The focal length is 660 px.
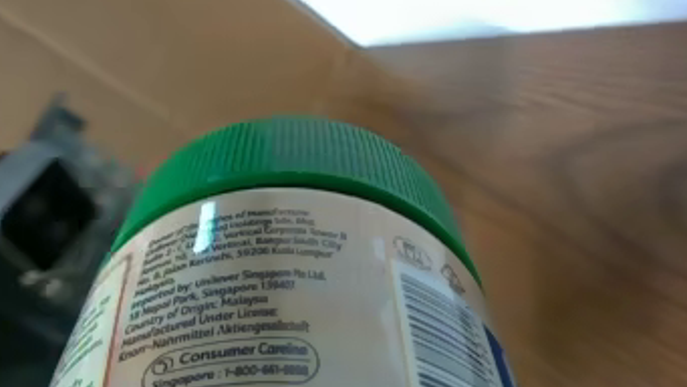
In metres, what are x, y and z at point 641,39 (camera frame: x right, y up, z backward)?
(0.182, 0.093, -0.437)

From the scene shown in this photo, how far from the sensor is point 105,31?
818 millimetres

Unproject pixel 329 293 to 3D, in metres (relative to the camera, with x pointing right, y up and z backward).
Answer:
(-0.002, -0.011, -0.073)

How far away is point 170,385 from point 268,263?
0.062 feet

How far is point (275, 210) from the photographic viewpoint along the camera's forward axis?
3.26 inches

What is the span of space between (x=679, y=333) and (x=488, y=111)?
269 mm

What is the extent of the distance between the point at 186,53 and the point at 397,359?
839mm

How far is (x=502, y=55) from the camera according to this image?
56.8cm

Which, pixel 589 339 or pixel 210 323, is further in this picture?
pixel 589 339

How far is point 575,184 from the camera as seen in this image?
0.409 metres

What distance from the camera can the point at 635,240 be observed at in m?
0.347

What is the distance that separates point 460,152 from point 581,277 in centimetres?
19.0

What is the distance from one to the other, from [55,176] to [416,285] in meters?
0.214

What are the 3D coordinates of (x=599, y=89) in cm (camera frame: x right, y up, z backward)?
(15.9, 6.4, -44.1)

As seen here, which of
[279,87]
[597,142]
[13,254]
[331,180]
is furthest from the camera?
[279,87]

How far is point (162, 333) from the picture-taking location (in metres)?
0.069

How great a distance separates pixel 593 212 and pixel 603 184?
0.059ft

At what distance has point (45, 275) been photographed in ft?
0.832

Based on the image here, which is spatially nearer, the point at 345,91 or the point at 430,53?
the point at 430,53

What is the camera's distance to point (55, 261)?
0.258 metres

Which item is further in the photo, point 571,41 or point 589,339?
point 571,41

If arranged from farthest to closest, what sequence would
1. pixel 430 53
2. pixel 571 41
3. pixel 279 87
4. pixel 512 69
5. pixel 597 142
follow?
1. pixel 279 87
2. pixel 430 53
3. pixel 512 69
4. pixel 571 41
5. pixel 597 142

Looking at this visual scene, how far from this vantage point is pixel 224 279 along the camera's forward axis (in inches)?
2.89
